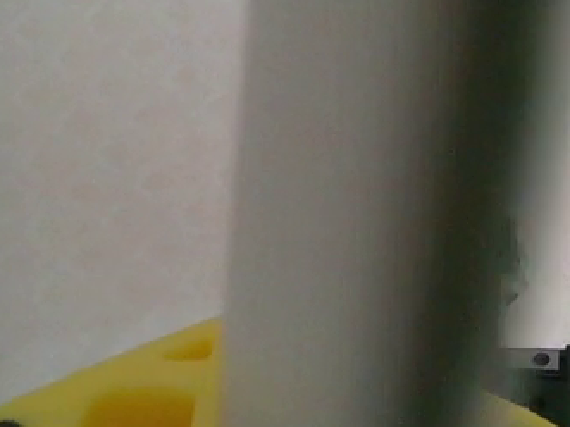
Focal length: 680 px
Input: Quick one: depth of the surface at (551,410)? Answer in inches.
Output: 9.0 inches
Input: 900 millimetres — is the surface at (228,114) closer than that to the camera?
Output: yes
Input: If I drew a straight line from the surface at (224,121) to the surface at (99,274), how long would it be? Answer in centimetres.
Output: 19.0 centimetres
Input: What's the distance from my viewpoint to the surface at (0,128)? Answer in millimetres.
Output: 645 millimetres
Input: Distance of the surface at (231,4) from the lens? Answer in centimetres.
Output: 64.1 centimetres
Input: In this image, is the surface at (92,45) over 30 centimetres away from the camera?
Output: yes
